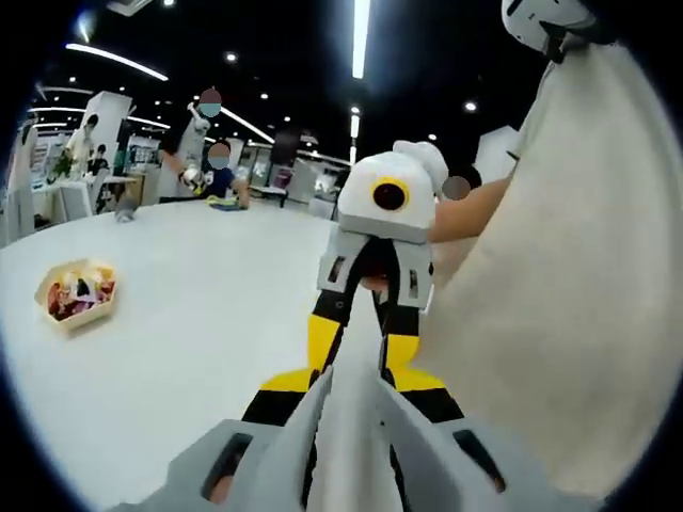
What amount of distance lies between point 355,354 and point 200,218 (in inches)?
36.39

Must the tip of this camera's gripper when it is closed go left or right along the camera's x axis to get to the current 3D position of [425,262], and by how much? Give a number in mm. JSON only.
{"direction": "right", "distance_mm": 65}

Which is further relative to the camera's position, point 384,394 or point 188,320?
point 188,320

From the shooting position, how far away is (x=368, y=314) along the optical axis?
0.50 m

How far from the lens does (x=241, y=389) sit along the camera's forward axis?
0.21 meters

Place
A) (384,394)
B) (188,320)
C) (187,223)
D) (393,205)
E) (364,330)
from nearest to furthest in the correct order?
(384,394)
(393,205)
(188,320)
(364,330)
(187,223)

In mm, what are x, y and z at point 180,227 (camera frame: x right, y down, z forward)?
(-613, -132, 665)

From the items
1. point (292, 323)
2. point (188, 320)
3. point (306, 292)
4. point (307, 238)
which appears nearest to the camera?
point (188, 320)

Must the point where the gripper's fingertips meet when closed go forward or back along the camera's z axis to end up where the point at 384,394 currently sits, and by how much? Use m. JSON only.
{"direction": "back", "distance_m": 0.039}

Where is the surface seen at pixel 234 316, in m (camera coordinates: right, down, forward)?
(-0.192, 0.090, 0.344)

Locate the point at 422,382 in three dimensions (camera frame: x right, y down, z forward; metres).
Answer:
(0.032, 0.051, 0.084)

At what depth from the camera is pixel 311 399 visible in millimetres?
73

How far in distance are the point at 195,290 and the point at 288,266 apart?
306mm

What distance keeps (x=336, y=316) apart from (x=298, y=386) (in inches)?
2.64

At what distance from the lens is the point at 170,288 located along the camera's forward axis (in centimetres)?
33.7

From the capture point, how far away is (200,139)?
1102 millimetres

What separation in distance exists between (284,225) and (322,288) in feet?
3.55

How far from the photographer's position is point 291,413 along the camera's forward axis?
2.51 inches

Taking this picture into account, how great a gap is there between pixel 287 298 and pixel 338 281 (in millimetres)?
330

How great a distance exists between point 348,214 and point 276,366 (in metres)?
0.23

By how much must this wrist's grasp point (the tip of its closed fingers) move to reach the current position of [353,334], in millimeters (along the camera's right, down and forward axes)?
(15, 81, 281)

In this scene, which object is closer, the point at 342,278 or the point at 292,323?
the point at 342,278

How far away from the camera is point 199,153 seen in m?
1.13

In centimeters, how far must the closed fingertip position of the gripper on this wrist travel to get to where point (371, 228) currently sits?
9.5

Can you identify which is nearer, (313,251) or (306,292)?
(306,292)

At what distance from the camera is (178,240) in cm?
55.3

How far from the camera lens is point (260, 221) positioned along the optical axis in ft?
3.67
